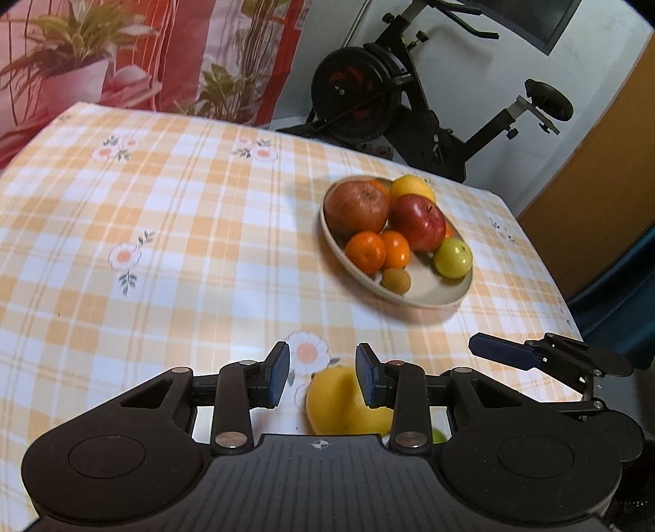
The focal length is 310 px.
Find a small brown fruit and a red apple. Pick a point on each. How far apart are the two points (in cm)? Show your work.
Small brown fruit: pixel (396, 280), depth ~ 28.4 cm
Red apple: pixel (418, 221), depth ~ 30.2 cm
Offset in the image plane ~ 6.8 cm
Depth offset = 30.2 - 28.4 = 1.8 cm
Straight-line distance = sqrt(offset in the image plane**2 + depth offset**2) = sqrt(6.8**2 + 1.8**2) = 7.0 cm
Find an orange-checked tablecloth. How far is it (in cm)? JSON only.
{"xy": [184, 246], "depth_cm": 25.6}
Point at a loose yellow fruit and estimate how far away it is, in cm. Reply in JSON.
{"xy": [344, 403], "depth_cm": 16.0}
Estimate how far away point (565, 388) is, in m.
0.308
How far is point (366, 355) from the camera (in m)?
0.128
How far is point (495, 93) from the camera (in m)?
1.027
